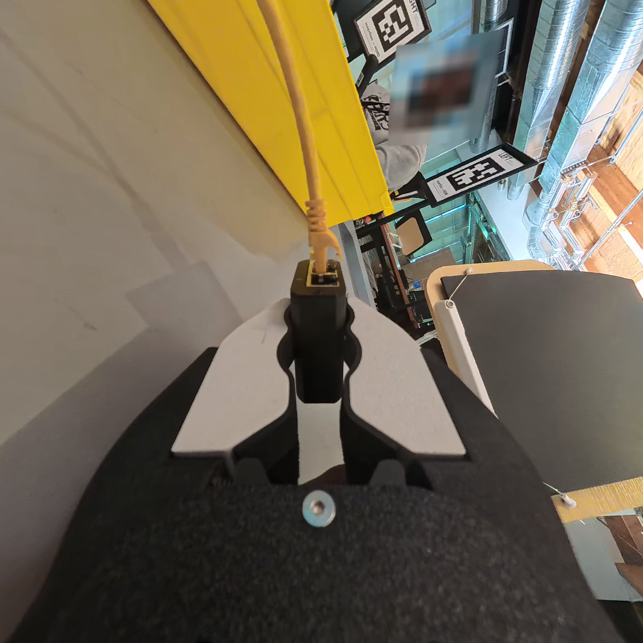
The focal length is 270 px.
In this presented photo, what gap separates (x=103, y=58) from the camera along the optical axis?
0.129 m

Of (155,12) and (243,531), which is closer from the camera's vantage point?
(243,531)

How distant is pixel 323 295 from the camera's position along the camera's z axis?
0.316 feet

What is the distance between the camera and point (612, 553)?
4.752 meters

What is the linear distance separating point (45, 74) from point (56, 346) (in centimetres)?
10.6

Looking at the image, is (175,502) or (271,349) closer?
(175,502)

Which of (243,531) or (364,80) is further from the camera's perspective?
(364,80)

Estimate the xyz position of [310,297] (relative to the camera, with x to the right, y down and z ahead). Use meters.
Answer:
(-0.004, -0.008, 0.097)

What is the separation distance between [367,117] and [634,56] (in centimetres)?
313.4

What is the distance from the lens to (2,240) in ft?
0.250

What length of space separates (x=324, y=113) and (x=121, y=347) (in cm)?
24.3

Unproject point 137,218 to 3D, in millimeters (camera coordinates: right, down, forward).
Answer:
(-81, -46, 119)

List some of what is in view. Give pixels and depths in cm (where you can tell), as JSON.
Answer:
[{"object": "small black switch", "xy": [318, 334], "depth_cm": 10.4}, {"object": "yellow ethernet cord", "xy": [302, 122]}, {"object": "wooden board", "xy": [522, 365], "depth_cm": 35.8}]

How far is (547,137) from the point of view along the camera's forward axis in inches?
157.67

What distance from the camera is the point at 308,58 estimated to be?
0.649ft

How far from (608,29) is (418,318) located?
2.881 m

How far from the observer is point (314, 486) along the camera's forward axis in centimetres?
5.3

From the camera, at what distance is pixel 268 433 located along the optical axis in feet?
0.220
